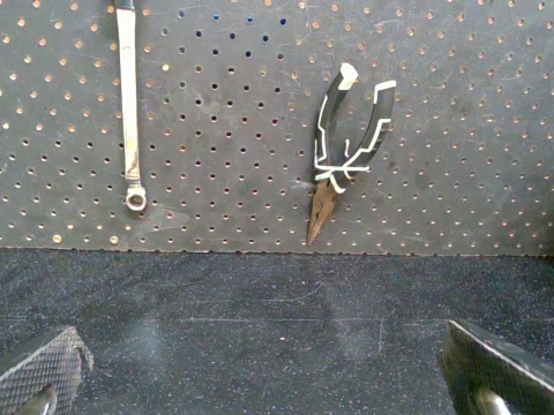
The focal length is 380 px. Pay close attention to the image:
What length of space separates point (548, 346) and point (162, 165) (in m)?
0.353

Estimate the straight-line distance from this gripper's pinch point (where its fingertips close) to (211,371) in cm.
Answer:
18.2

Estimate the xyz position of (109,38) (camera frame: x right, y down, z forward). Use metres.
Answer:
(-0.128, -0.128, 0.275)

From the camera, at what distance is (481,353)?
84 mm

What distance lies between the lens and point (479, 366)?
0.277 feet

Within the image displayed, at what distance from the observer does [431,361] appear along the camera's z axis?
0.941 ft

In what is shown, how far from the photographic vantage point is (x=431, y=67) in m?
0.322

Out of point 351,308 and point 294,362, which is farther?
point 351,308

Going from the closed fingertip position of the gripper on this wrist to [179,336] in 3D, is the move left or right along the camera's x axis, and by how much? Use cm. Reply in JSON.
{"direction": "left", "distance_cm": 6.7}

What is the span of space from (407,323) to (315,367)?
9.5cm

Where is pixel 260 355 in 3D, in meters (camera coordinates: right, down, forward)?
(-0.013, 0.108, 0.272)

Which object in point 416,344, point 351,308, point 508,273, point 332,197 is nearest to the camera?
point 416,344

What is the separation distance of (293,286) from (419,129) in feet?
0.591

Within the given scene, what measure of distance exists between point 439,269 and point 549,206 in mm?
130

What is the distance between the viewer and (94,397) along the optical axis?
22.8 centimetres

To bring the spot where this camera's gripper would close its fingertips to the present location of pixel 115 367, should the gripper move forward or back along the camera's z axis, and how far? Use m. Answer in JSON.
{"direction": "forward", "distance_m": 0.152}

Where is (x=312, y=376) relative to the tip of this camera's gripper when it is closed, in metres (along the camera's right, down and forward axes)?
(0.031, 0.082, 0.166)

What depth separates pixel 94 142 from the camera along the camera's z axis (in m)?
0.306

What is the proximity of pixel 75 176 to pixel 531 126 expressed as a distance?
1.356 feet

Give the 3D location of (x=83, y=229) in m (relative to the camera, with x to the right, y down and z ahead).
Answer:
(-0.182, 0.021, 0.339)

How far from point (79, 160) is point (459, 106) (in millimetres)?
335

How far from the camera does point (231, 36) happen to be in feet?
0.941

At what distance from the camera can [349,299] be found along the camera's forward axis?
33.5 centimetres

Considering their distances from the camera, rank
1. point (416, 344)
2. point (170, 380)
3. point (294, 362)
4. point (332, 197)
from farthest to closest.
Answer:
1. point (332, 197)
2. point (416, 344)
3. point (294, 362)
4. point (170, 380)

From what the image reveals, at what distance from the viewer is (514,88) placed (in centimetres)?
33.8

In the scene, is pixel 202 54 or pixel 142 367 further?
pixel 202 54

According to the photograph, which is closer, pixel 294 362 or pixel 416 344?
pixel 294 362
